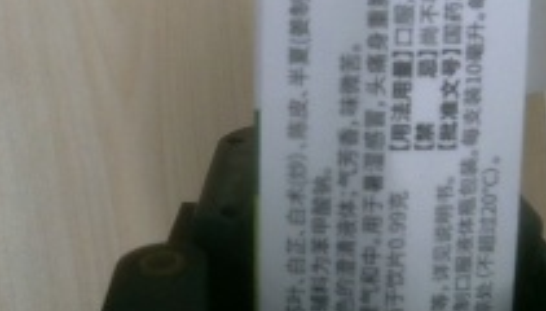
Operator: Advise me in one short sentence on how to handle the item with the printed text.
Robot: Grip it gently by its sides so that it doesn't get crushed.
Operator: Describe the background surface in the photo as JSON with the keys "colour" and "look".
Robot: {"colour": "light beige", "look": "wood grain"}
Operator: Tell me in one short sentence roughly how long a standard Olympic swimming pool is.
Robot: A standard Olympic swimming pool is 50 metres long.
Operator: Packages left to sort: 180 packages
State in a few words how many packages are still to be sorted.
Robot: 180 packages
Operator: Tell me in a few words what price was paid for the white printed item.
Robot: Can't tell from the photo.
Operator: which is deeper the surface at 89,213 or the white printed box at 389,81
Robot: surface at 89,213
